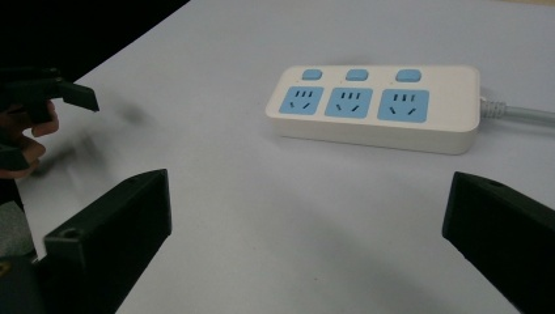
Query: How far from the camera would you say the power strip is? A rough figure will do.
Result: approximately 0.22 metres
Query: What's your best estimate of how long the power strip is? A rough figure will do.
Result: approximately 0.16 metres
